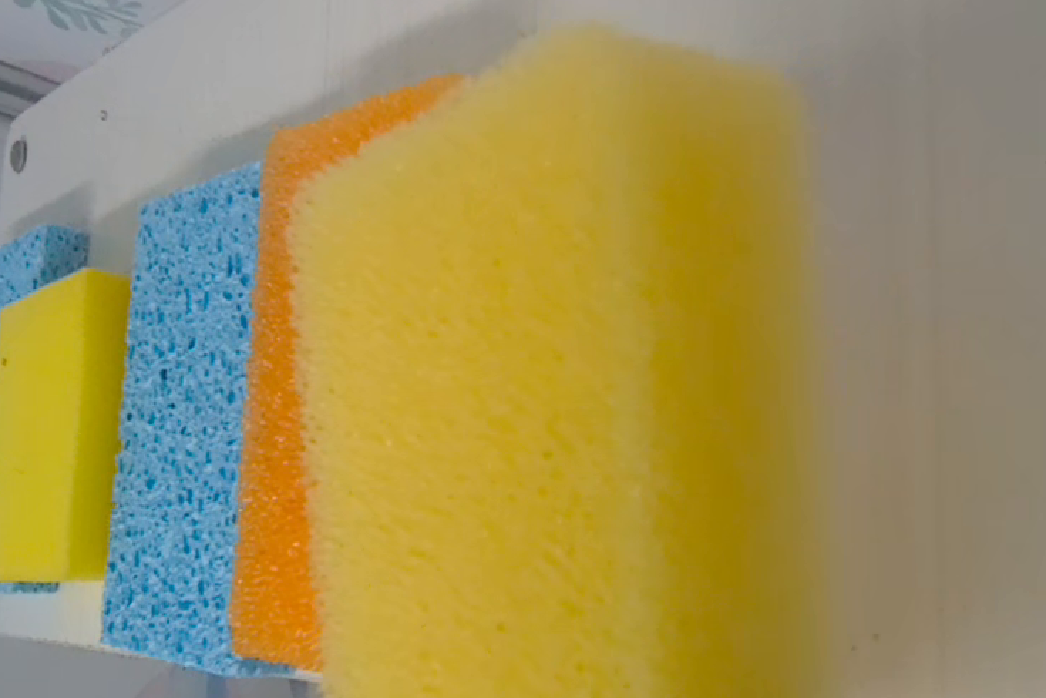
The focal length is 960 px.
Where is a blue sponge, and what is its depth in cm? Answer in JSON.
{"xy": [197, 230], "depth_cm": 25.8}
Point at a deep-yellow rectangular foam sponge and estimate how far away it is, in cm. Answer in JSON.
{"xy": [63, 329], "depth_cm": 28.3}
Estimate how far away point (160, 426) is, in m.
0.26
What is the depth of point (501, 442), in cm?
10.2
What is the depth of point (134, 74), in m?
0.33
